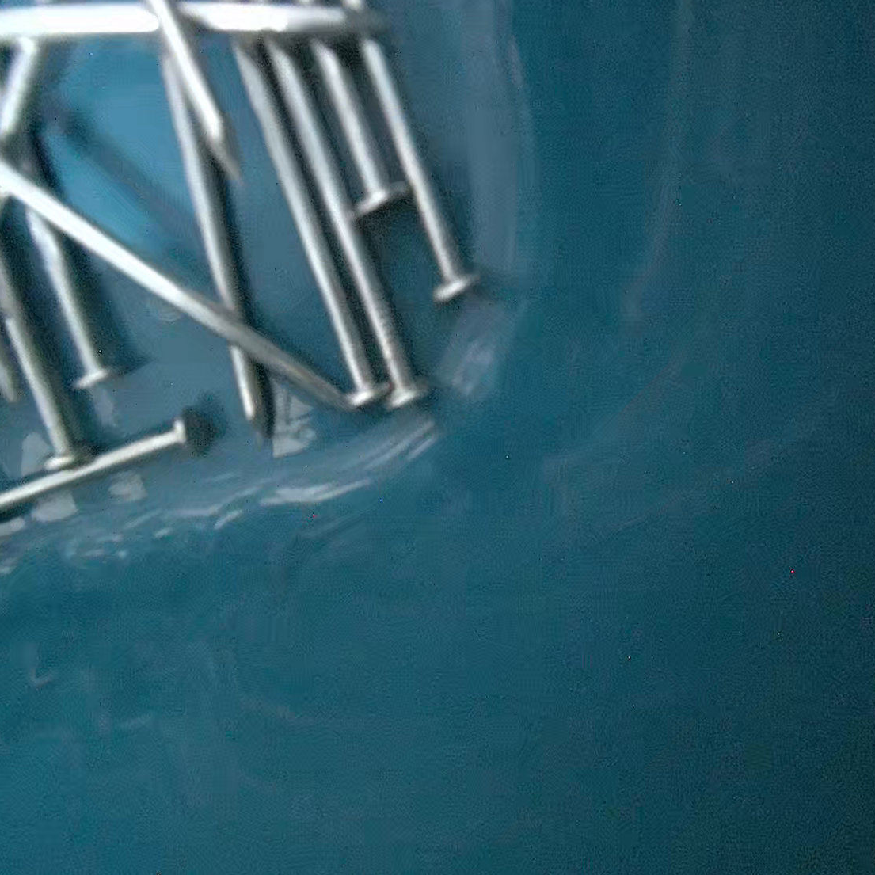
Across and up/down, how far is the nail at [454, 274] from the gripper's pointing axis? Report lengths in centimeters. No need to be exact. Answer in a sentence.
It's 1 centimetre right and 7 centimetres up in the gripper's frame.
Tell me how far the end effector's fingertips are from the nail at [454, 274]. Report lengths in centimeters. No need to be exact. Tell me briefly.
Estimated at 7 centimetres.
